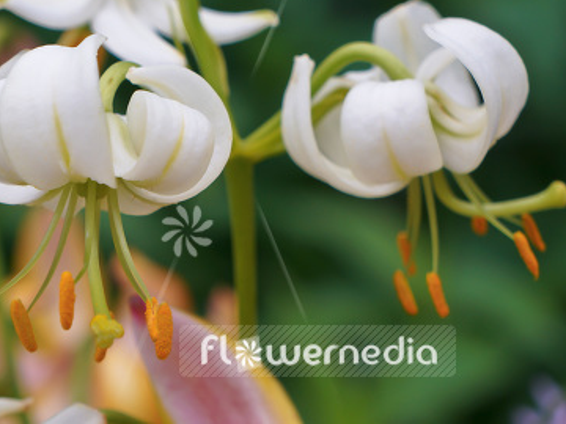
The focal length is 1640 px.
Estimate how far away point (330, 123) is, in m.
0.250
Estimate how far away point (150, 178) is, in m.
0.224
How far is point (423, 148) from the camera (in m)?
0.229
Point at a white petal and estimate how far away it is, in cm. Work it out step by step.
Location: (488, 77)
Endpoints: (470, 21), (497, 138)
Span in the image = sqrt((497 - 470)**2 + (138 - 21)**2) = 120 px
Real span ~ 1.7 cm
Depth = focal length * real span / span in the image = 1640 * 1.7 / 120 = 23.2 cm
